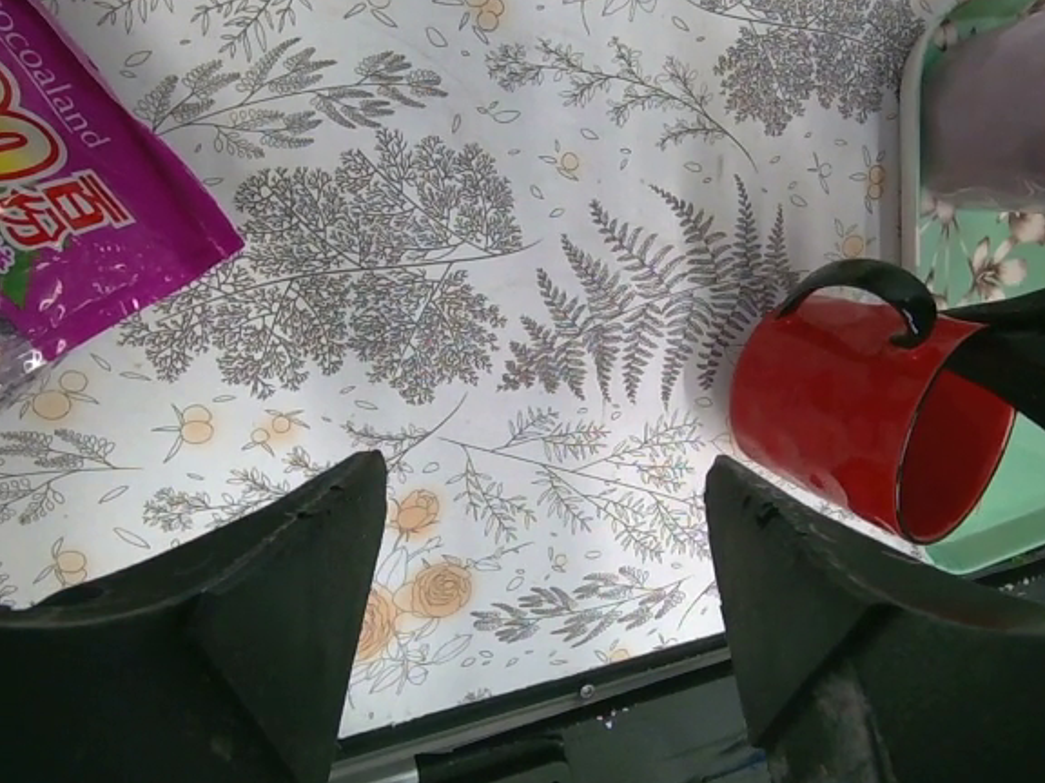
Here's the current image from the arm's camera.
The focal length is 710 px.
Q: Hey, quick question: would the mug at pixel 848,403 be too wide for the gripper if the fingers open to 2 inches? (Y/N)
A: Y
Q: To land on the mug at pixel 848,403, should the black handle at pixel 880,278 move up or down on screen?
A: down
Q: what sideways direction should the black handle at pixel 880,278 move in to be centred in the image horizontally?
A: left
